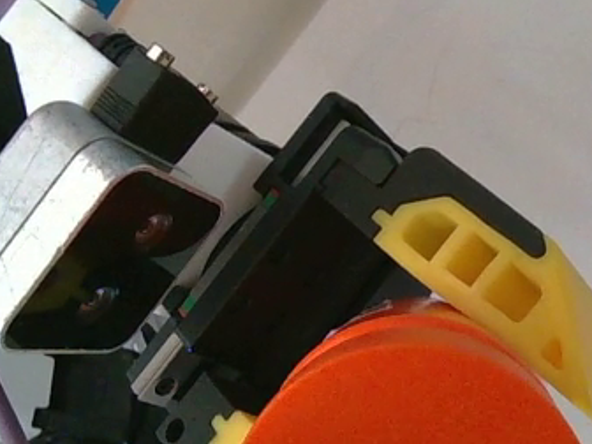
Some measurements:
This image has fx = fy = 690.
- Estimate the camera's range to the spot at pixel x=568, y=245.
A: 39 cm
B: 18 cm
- A
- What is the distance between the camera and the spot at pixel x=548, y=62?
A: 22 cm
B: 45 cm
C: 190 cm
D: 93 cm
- B
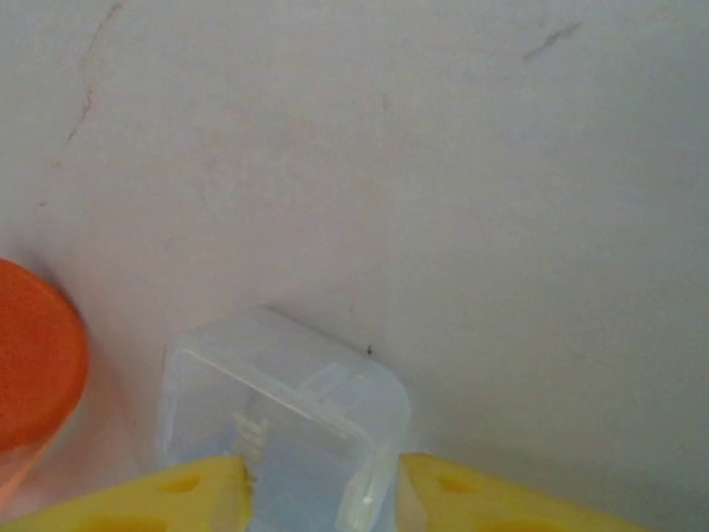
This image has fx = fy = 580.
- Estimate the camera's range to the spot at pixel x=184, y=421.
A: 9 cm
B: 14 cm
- A
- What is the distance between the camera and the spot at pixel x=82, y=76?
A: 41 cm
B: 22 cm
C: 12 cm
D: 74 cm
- C
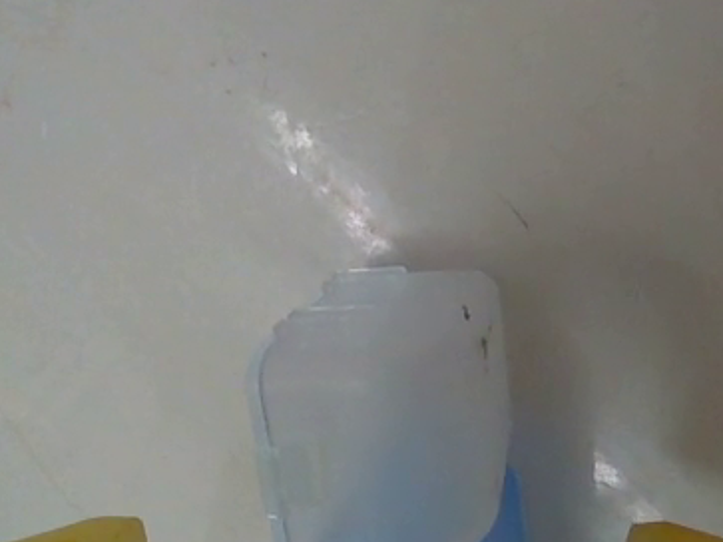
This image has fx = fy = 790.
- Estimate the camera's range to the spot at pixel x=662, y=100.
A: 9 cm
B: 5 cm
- A
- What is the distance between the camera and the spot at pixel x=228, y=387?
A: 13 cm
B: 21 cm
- A
